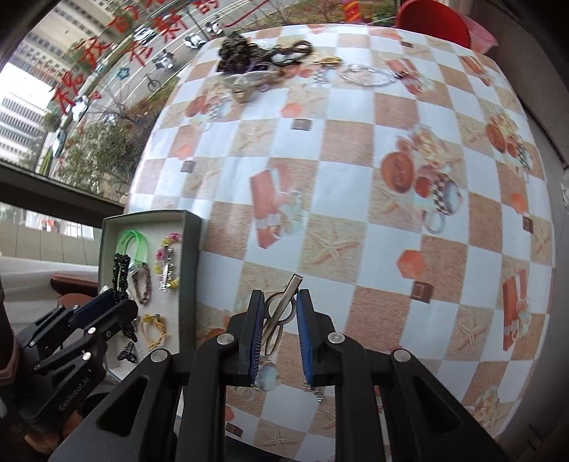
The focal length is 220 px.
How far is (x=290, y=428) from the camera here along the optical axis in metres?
0.20

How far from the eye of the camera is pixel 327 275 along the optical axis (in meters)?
0.23

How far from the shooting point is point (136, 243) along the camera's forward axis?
30.7 cm

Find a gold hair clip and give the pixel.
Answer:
[281,313]

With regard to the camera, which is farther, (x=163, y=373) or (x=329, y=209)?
(x=329, y=209)

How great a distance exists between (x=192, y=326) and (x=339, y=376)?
24.6 centimetres

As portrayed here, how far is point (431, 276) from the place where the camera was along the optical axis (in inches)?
7.49

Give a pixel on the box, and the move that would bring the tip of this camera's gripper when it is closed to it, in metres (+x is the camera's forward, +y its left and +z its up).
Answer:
(192, 227), offset (0.130, 0.109, 0.055)

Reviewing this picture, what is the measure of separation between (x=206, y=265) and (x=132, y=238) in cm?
16.9

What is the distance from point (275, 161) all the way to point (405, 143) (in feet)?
0.55

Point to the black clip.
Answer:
(120, 272)

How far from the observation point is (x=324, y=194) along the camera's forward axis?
0.24 meters

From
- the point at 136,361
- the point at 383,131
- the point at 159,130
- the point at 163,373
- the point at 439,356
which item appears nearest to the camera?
the point at 163,373

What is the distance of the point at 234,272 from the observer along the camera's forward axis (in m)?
0.26

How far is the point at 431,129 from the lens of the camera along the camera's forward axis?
207mm

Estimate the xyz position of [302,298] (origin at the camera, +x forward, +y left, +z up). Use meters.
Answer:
(0.107, -0.012, -0.028)

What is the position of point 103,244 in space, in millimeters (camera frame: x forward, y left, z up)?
(300, 314, -3)

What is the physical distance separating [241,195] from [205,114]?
18.3cm

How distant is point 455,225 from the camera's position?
187 millimetres

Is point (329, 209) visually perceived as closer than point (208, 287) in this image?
Yes
